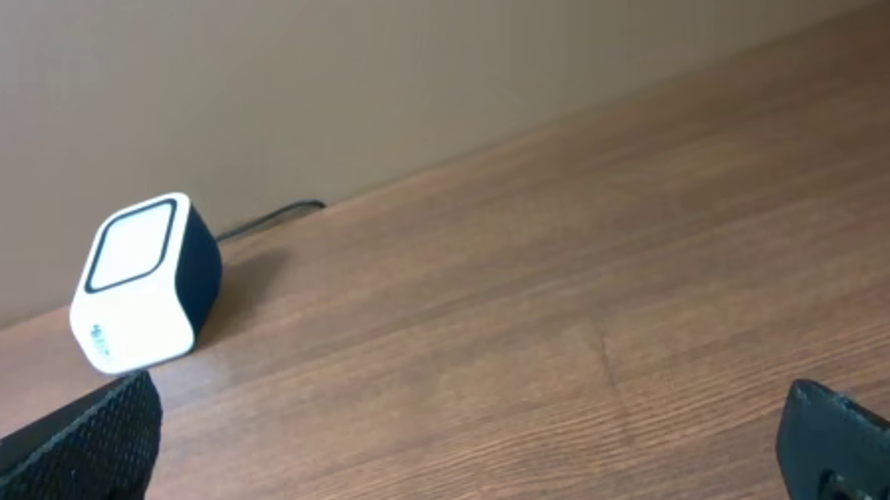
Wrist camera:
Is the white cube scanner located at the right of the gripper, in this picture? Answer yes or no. no
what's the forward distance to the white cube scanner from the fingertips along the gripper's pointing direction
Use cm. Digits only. 31.5
